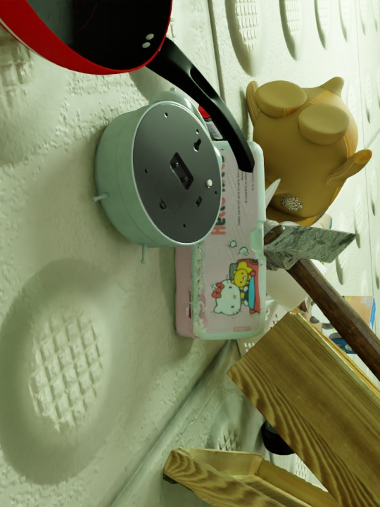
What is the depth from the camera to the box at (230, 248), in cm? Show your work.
Edge pixels: (220, 141), (219, 340)
Actual size across the view ≈ 20.5 cm
Size in pixels = √((220 - 219)² + (340 - 141)²) = 199 px
Focal length ≈ 650 px
Distance from the camera = focal length · actual size / size in pixels = 650 · 20.5 / 199 = 67.0 cm
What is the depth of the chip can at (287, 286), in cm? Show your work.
Edge pixels: (324, 214), (289, 311)
Actual size across the view ≈ 15.4 cm
Size in pixels = √((324 - 289)² + (311 - 214)²) = 103 px
Distance from the camera = focal length · actual size / size in pixels = 650 · 15.4 / 103 = 97.2 cm
